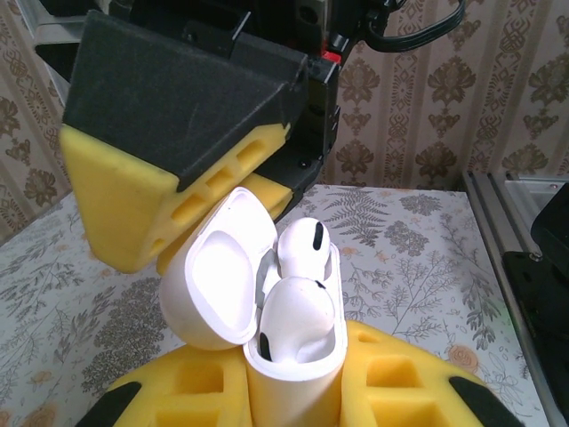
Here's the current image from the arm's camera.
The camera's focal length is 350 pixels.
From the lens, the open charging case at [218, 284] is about 7.0 cm away.
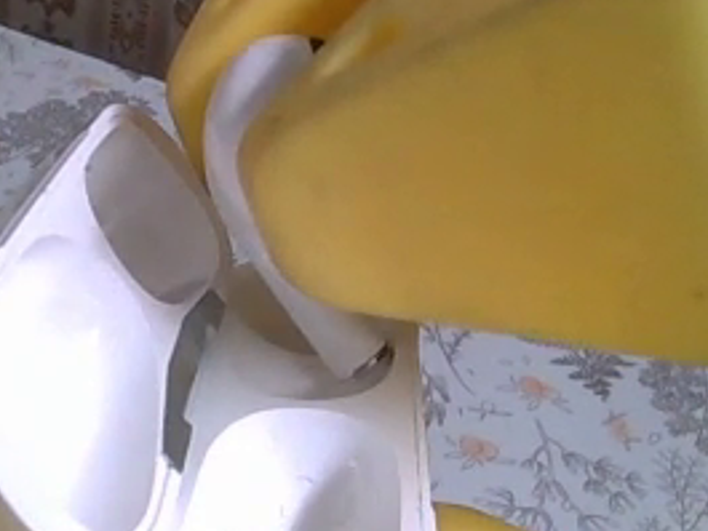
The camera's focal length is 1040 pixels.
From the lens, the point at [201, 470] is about 7.9 cm away.
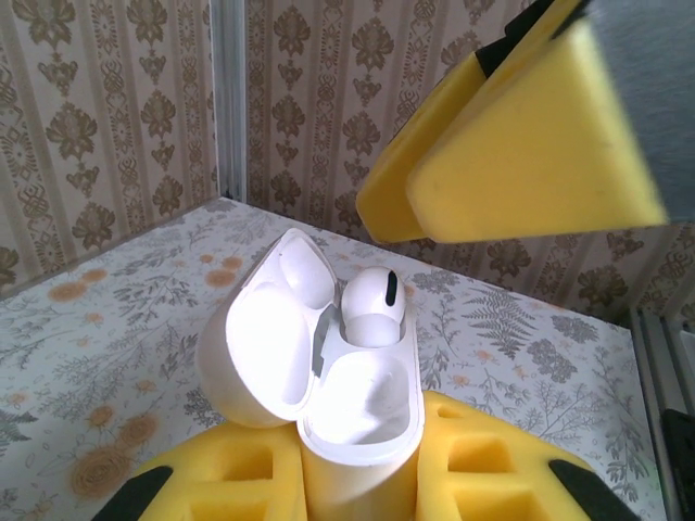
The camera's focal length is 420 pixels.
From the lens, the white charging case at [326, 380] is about 7.7 cm away.
